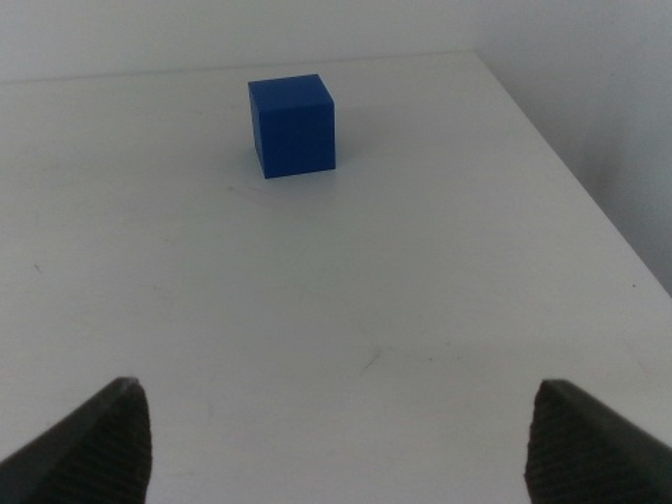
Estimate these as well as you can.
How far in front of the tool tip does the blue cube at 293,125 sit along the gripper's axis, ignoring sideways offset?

Close to 328 millimetres.

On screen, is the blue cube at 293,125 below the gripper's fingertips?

No.

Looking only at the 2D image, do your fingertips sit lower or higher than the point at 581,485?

The fingertips are higher in the 2D image.

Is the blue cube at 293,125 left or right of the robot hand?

Left!

